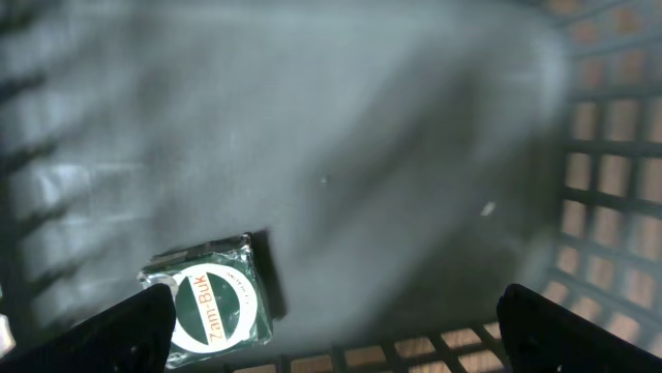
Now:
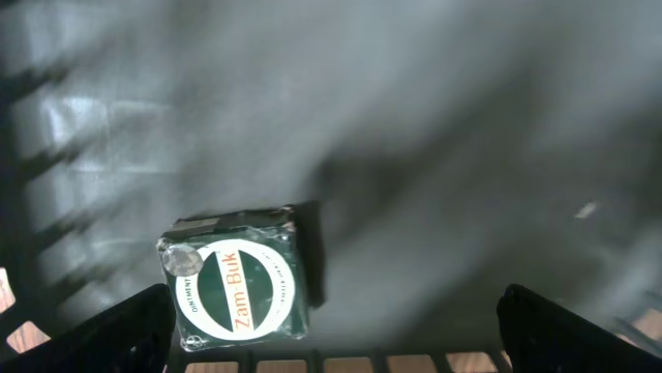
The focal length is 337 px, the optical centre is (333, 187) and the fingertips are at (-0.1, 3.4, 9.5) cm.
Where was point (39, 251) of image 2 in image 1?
[33, 298]
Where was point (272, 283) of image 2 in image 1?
[238, 298]
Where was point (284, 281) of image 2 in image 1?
[247, 295]
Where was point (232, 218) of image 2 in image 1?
[199, 248]
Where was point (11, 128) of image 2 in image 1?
[8, 196]
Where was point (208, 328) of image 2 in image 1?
[187, 345]
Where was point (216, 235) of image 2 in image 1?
[187, 262]
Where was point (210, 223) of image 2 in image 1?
[181, 254]
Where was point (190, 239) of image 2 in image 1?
[166, 268]
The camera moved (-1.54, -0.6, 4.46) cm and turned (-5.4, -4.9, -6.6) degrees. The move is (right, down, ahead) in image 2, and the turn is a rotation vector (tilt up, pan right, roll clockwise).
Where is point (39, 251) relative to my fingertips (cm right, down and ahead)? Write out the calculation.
In image 1: (33, 298)
Lens distortion: small
Corrected for the turn = (33, 298) rotated by (5.4, 4.9, 6.6) degrees = (79, 227)
Disparity in x = 79 - 39 = 40 px
Pixels from centre = 79 - 333 = -254 px
Depth = (focal length × move right - pixels from centre × move ahead) / disparity = (337 × (-1.54) - (-254) × 4.46) / 40 = (-518.98 - (-1132.84)) / 40 = 613.86 / 40 = 15.3 cm
Right of the camera ≈ -13.5 cm
Down from the camera ≈ 3.0 cm
Offset = (right, down, depth) - fingertips = (-13.5, 3.0, 15.3) - (-0.1, 3.4, 9.5) = (-13.4, -0.4, 5.8) cm
Is that point where the fingertips would close? no
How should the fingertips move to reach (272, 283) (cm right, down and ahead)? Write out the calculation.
In image 1: (238, 298)
Lens distortion: small
Corrected for the turn = (238, 298) rotated by (5.4, 4.9, 6.6) degrees = (261, 252)
Disparity in y = 252 - 283 = -31 px
Pixels from centre = 252 - 187 = 65 px
Depth = (focal length × move down - pixels from centre × move ahead) / disparity = (337 × (-0.6) - 65 × 4.46) / (-31) = (-202.2 - 289.9) / (-31) = -492.1 / (-31) = 15.9 cm
Right of the camera = (x - centre x) × depth / focal length = (272 - 333) × 15.9 / 337 = -2.9 cm
Down from the camera = (y - centre y) × depth / focal length = (283 - 187) × 15.9 / 337 = 4.5 cm
Offset = (right, down, depth) - fingertips = (-2.9, 4.5, 15.9) - (-0.1, 3.4, 9.5) = (-2.8, 1.1, 6.4) cm
Is that point where the fingertips would close? no
